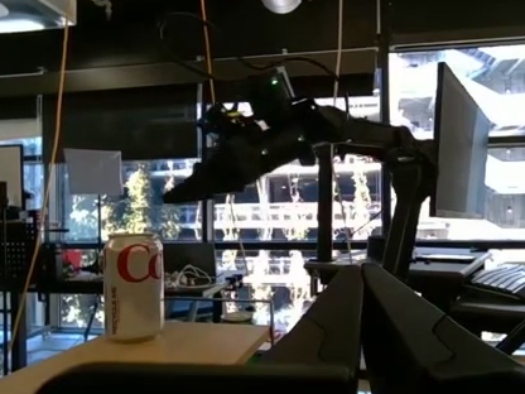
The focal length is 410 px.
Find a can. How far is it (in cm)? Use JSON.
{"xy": [133, 253], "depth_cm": 47.9}
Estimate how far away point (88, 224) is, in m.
3.431
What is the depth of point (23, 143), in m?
3.511
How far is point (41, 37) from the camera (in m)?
3.492
